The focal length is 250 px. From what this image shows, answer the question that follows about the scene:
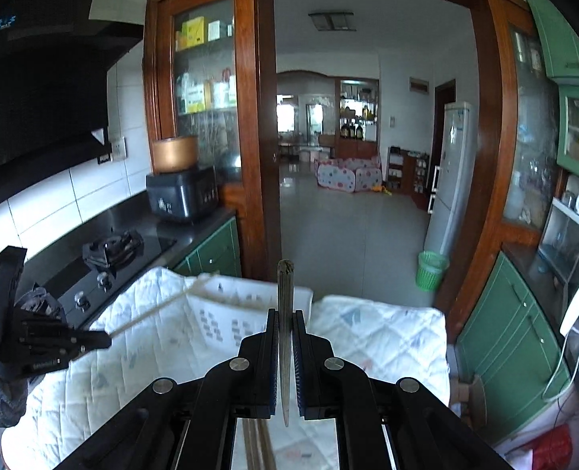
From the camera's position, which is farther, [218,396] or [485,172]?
[485,172]

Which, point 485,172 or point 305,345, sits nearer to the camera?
point 305,345

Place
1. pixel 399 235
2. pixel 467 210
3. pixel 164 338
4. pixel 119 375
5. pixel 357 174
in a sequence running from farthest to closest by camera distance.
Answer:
pixel 357 174
pixel 399 235
pixel 467 210
pixel 164 338
pixel 119 375

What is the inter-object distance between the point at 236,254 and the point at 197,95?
0.860 metres

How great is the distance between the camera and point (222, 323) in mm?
357

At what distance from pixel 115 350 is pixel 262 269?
97.8cm

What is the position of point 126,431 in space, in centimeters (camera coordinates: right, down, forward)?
(-4.4, 5.2, 3.8)

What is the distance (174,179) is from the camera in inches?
35.71

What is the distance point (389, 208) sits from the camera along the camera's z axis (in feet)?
10.894

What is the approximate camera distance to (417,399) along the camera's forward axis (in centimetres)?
5.4

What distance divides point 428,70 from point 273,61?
12.136 ft

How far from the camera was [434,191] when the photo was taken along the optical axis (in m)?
1.981

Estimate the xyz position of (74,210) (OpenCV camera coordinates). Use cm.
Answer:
(-93.3, -13.5, 76.7)

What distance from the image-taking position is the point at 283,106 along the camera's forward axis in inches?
181.87

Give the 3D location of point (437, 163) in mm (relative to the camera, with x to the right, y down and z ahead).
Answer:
(2439, -1228, 3402)

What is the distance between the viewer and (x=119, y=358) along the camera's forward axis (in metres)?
0.368

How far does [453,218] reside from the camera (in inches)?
62.25

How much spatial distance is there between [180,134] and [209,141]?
196 mm

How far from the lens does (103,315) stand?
472 mm

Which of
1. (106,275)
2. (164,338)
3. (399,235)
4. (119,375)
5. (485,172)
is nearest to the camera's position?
(119,375)

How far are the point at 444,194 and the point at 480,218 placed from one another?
2.984 ft

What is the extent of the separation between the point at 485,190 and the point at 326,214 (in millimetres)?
2241
